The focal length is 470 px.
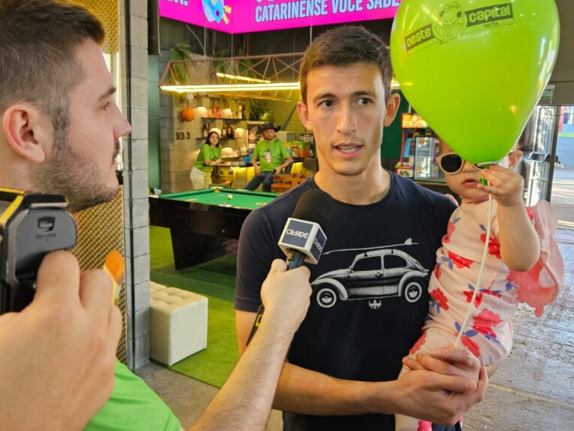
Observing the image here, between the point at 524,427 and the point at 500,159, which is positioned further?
the point at 524,427

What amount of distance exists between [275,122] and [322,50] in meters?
12.6

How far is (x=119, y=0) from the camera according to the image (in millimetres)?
3098

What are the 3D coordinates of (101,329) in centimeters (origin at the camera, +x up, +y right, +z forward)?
(-13, -22, 54)

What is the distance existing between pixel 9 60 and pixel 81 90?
0.13 m

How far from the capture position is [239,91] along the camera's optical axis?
1188 centimetres

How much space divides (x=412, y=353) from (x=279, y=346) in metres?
0.66

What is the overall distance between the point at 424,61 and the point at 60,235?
1.03 m

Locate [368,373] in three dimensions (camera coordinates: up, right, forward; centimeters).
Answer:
(-48, 25, 144)

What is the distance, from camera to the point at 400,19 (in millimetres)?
1355

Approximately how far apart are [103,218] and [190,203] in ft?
8.21

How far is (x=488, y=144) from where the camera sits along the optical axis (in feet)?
4.00

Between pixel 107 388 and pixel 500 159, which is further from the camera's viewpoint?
pixel 500 159

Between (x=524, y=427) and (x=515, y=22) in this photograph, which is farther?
(x=524, y=427)

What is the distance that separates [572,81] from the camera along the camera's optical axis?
854 centimetres

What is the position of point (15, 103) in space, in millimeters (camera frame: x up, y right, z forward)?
(200, -485, 816)

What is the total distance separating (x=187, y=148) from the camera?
11674mm

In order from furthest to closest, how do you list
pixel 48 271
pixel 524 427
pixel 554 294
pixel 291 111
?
pixel 291 111 → pixel 524 427 → pixel 554 294 → pixel 48 271

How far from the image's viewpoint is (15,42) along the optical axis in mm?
848

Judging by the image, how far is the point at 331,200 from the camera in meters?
1.25

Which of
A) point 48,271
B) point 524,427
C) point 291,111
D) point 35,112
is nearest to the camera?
point 48,271

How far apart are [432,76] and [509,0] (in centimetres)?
23

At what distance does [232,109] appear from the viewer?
12724mm
